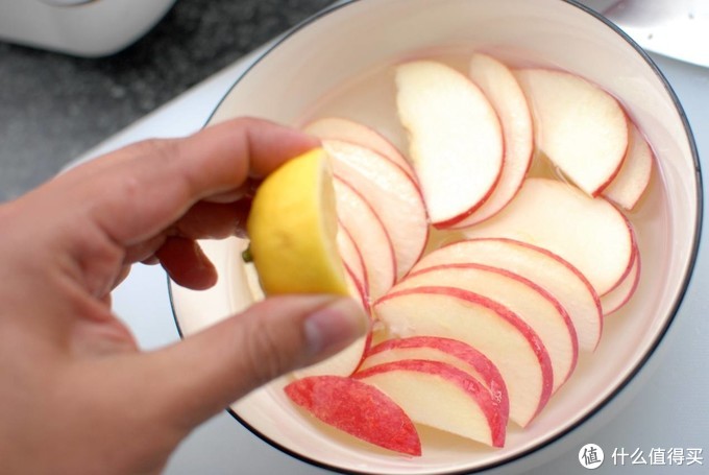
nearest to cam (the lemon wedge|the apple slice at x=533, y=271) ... The lemon wedge
